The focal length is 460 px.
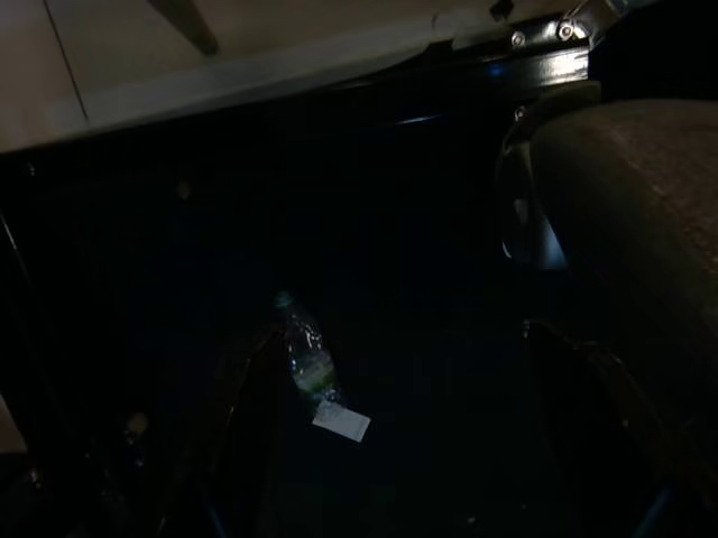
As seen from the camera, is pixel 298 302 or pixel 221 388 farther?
pixel 298 302

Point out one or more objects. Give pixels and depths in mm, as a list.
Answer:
- plastic bottle (305, 360): 626 mm

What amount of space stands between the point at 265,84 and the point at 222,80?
59mm

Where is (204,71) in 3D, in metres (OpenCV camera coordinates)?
(-0.211, -0.263, 0.608)

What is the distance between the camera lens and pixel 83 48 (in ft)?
2.04

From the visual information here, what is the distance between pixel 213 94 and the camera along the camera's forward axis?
24.06 inches

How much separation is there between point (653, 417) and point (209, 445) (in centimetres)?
6.9

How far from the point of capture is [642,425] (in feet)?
0.23

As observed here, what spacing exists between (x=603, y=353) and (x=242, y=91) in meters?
0.61

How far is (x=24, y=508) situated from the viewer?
61.6 centimetres

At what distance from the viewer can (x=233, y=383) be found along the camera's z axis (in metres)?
0.08

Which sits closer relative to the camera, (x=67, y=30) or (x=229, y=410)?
(x=229, y=410)

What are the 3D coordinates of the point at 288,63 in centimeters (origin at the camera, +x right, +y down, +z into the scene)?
(-9.7, -26.7, 59.5)

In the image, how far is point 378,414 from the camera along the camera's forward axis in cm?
65.5

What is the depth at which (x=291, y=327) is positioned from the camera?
610 millimetres

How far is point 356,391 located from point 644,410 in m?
0.59

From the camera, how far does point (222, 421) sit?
0.243 ft
